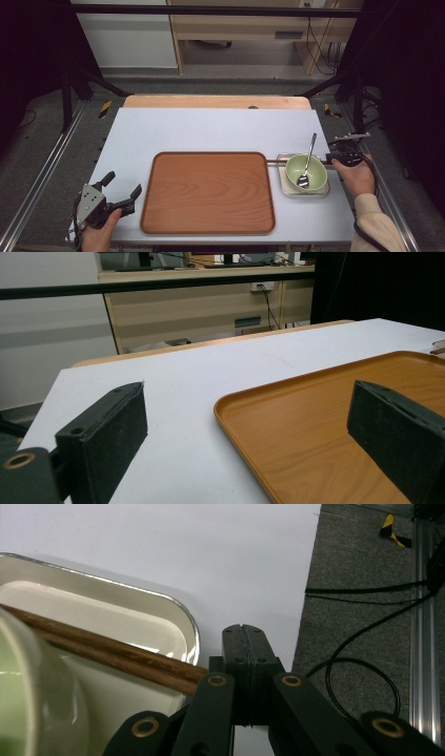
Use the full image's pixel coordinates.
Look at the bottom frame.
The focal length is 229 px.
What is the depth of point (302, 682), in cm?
6.8
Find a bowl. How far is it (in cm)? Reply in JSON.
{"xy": [33, 705], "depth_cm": 5.9}
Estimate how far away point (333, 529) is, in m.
0.930
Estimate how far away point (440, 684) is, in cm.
75.2
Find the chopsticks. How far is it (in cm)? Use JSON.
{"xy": [106, 651], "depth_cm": 12.1}
